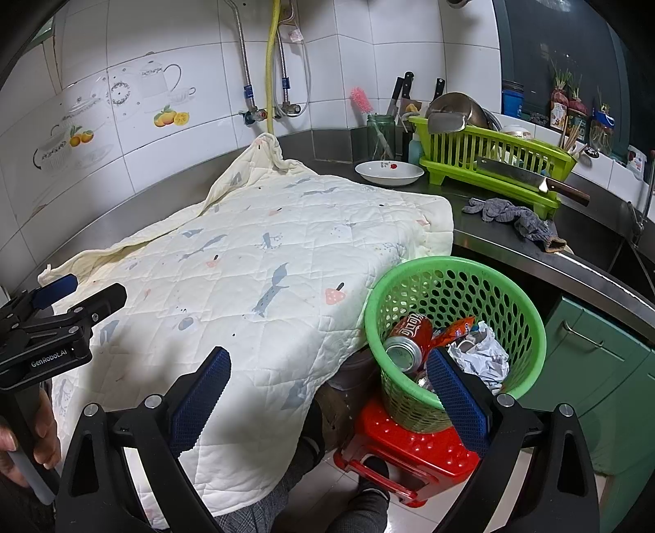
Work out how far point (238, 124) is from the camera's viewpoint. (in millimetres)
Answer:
609 millimetres.
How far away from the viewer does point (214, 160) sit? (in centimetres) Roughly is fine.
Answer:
59 centimetres.
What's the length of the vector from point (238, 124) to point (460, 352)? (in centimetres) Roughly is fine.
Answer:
77 centimetres.
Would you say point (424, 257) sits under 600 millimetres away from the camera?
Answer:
Yes.
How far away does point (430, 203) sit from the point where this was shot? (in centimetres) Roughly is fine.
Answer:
45 centimetres.
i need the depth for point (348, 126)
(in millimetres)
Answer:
741 millimetres.
